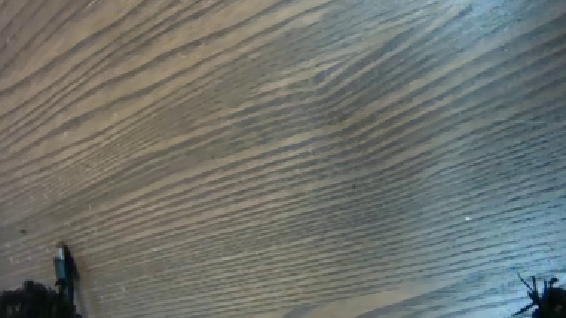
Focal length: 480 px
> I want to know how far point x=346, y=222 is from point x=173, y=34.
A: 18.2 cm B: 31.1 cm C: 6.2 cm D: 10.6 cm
D
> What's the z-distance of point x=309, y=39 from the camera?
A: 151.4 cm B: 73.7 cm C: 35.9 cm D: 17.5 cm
D
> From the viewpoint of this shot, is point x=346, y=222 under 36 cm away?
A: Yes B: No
A
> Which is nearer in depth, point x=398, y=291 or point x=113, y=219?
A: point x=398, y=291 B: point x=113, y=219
A
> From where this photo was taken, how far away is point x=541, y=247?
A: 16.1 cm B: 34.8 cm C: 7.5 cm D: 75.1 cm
A
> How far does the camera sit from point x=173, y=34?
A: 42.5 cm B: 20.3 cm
B
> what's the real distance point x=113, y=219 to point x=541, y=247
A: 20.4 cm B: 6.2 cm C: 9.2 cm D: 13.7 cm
A
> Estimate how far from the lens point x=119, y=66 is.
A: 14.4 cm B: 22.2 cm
B
